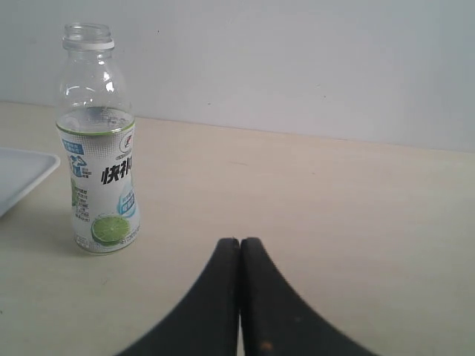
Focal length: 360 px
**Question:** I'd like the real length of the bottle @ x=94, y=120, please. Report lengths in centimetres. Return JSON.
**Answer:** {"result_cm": 22.5}

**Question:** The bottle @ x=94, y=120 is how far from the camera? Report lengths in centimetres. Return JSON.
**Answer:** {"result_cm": 32.0}

